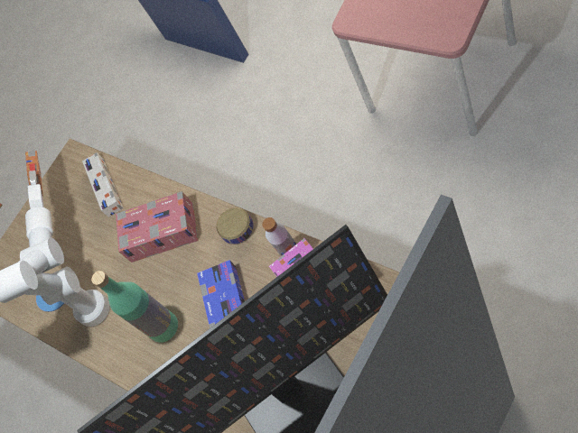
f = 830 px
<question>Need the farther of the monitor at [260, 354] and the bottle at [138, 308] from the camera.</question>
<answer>The bottle</answer>
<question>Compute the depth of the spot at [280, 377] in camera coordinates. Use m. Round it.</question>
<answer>1.6 m</answer>
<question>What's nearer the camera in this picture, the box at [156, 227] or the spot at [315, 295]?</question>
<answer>The spot at [315, 295]</answer>
